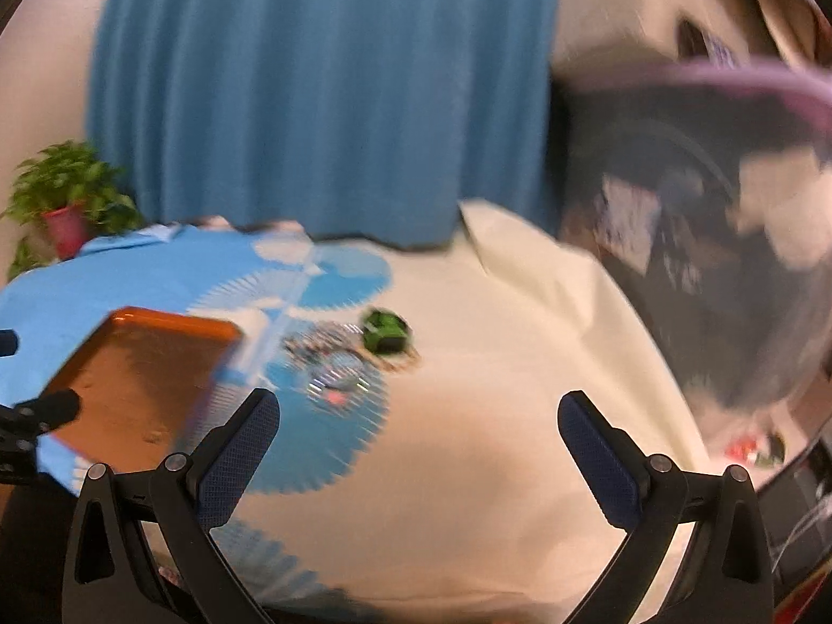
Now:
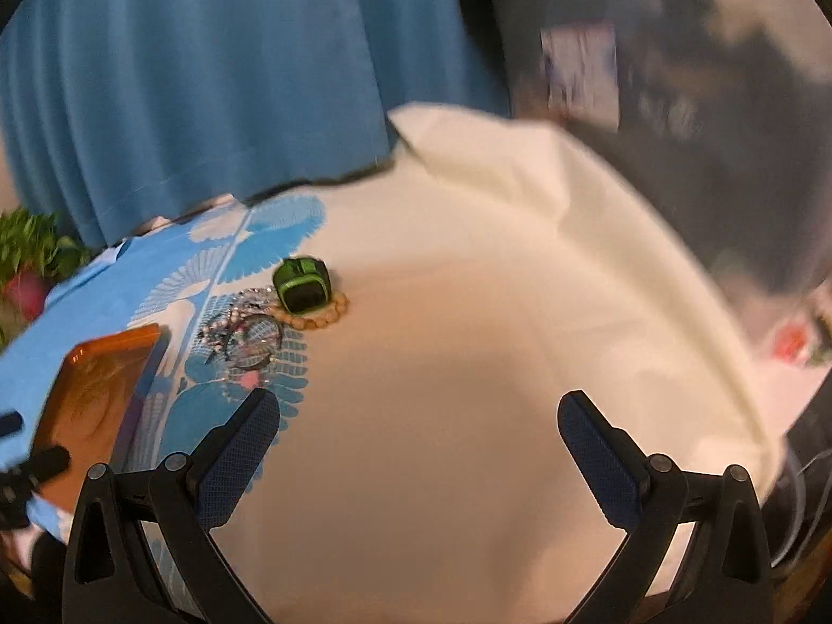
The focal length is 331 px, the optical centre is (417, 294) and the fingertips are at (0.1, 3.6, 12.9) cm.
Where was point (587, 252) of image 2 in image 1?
[598, 362]
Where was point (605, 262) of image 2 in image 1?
[611, 374]
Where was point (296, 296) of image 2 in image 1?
[383, 343]
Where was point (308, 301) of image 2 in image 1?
[388, 348]
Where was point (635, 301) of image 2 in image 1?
[628, 405]
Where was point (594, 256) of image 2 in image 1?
[603, 365]
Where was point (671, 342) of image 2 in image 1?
[650, 436]
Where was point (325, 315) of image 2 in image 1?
[402, 363]
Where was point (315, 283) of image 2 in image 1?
[403, 338]
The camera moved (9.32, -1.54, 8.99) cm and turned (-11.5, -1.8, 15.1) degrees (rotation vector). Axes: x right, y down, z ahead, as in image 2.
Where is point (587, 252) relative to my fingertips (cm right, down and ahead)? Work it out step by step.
Same point in image 1: (598, 362)
Lens distortion: too large to triangulate
Depth by eye: about 31.4 cm
Right of the camera: about 18.0 cm
Down from the camera: about -4.4 cm
From the fingertips = (right, down, depth) - fingertips = (18.0, -4.4, 31.4) - (0.1, 3.6, 12.9) = (17.9, -8.0, 18.5) cm
If I closed now, would that point be between the fingertips? no
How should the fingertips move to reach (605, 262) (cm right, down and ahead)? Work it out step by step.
Same point in image 1: (611, 374)
Lens distortion: too large to triangulate
Depth by eye: about 29.3 cm
Right of the camera: about 19.0 cm
Down from the camera: about -3.2 cm
From the fingertips = (right, down, depth) - fingertips = (19.0, -3.2, 29.3) - (0.1, 3.6, 12.9) = (18.9, -6.8, 16.4) cm
If I closed now, would that point be between the fingertips? no
